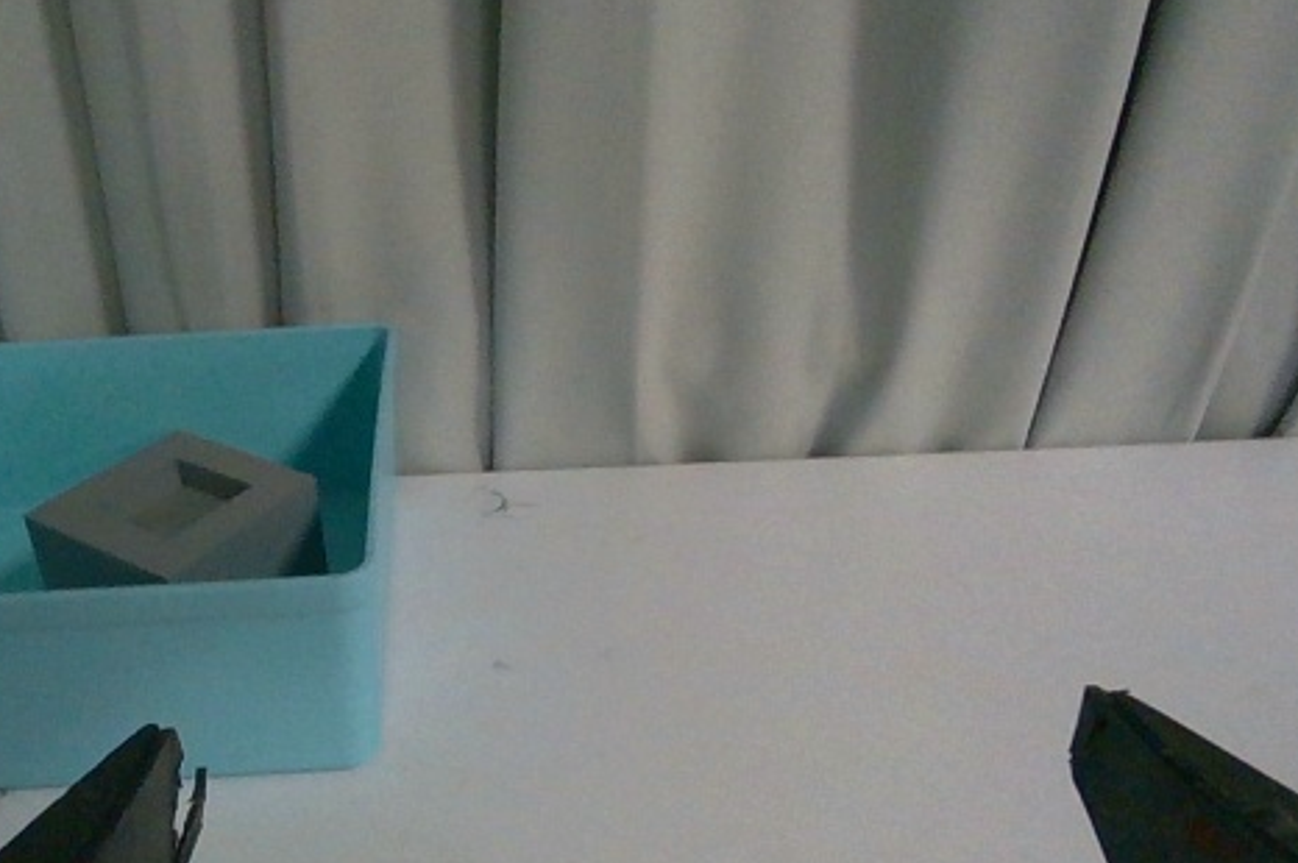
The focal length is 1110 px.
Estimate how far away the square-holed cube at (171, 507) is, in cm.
46.6
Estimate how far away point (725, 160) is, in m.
0.55
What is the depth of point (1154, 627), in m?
0.52
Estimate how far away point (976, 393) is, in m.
0.64
